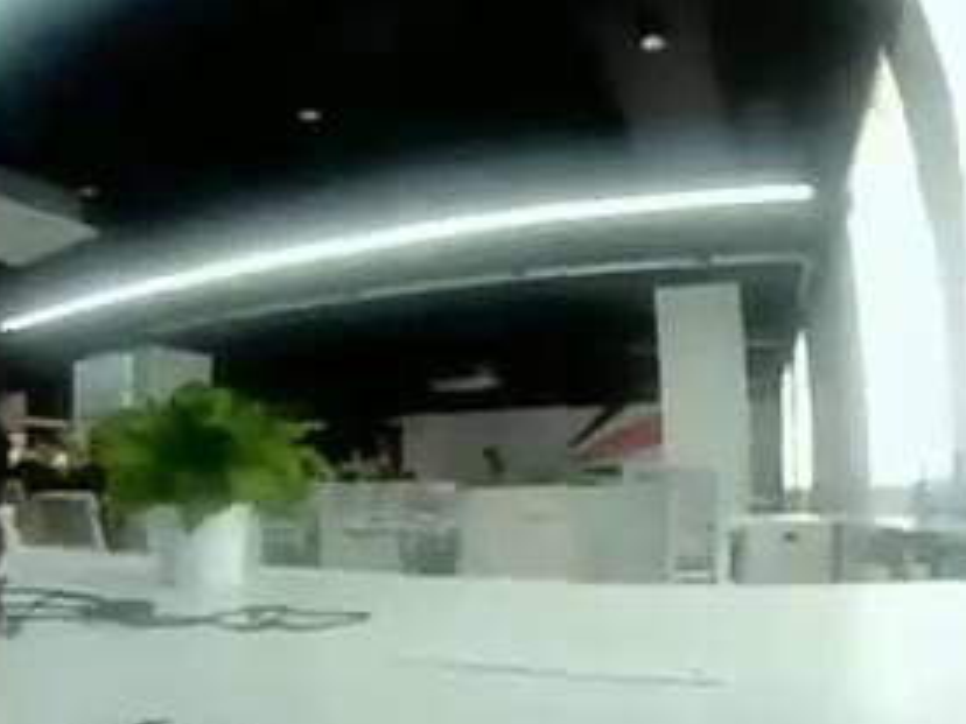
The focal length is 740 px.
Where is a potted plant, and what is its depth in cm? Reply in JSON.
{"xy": [197, 459], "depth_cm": 105.0}
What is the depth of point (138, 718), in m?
0.449
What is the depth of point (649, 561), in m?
1.500
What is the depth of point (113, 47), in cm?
266.4
